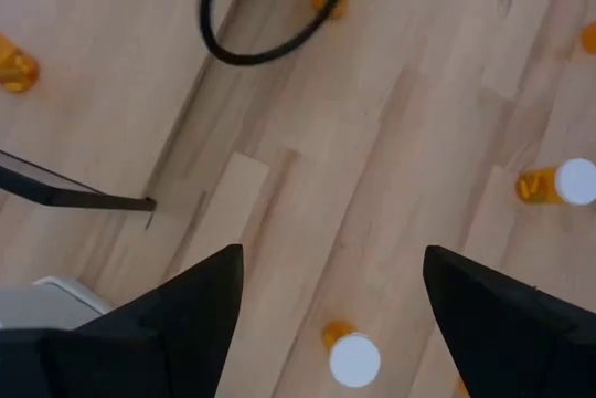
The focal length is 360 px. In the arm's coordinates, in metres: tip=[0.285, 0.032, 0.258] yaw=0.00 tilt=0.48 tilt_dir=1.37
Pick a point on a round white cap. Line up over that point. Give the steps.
Round white cap: at (354, 355)
Spot straight below the gripper: (292, 252)
Offset right in the picture ≈ 0.051 m
Offset up in the picture ≈ -0.088 m
Picture right, in the arm's axes = (cos(yaw), sin(yaw)) = (cos(0.00), sin(0.00)) = (1.000, 0.000)
Picture up, in the arm's axes = (-sin(yaw), cos(yaw)) = (0.000, 1.000)
Move = offset right × picture right + offset up × picture up = 0.051 × (1.000, 0.000) + (-0.088) × (0.000, 1.000) = (0.051, -0.088) m
Target = tip + move = (0.285, 0.032) + (0.051, -0.088) = (0.336, -0.056) m
Distance to move = √(0.051² + (-0.088)²) = 0.102 m
Lined up before the move (within 0.02 m)? 0.102 ≥ 0.02, so no
